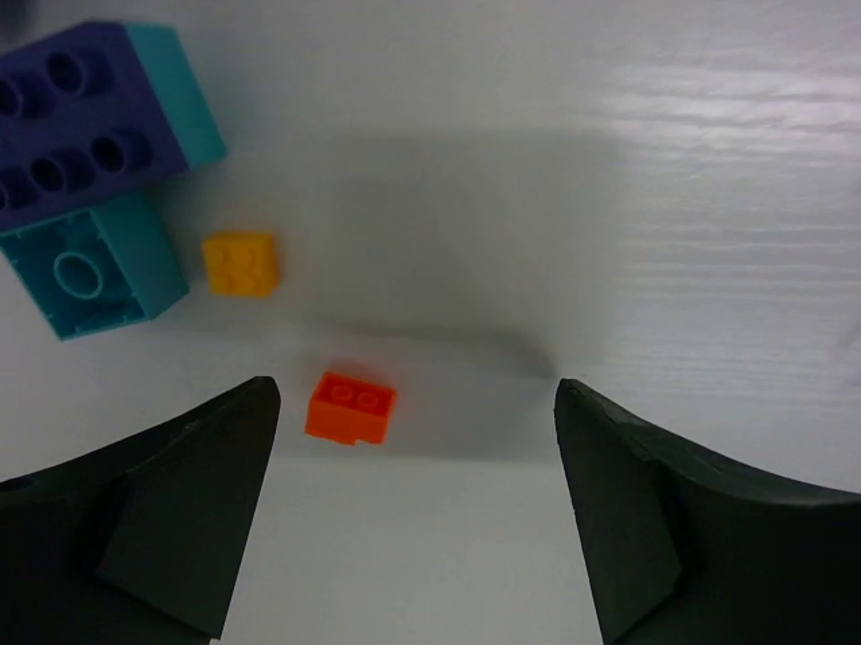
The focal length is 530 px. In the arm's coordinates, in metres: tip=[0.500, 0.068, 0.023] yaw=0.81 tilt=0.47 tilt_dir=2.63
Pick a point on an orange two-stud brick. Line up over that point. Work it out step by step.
Orange two-stud brick: at (347, 409)
Where the gripper would land: (422, 361)
Error right in the picture ≈ -0.021 m
Error up in the picture ≈ -0.011 m
Picture right, in the arm's axes = (cos(yaw), sin(yaw)) = (cos(0.81), sin(0.81)) = (0.689, 0.724)
Picture up, in the arm's axes = (-sin(yaw), cos(yaw)) = (-0.724, 0.689)
Move = error right · picture right + error up · picture up = -0.021 · (0.689, 0.724) + (-0.011) · (-0.724, 0.689) = (-0.007, -0.023) m
New position = tip + move = (0.500, 0.068) + (-0.007, -0.023) = (0.493, 0.045) m
Length of the move = √((-0.007)² + (-0.023)²) = 0.024 m
Already lined up (within 0.02 m)? 0.024 ≥ 0.02, so no
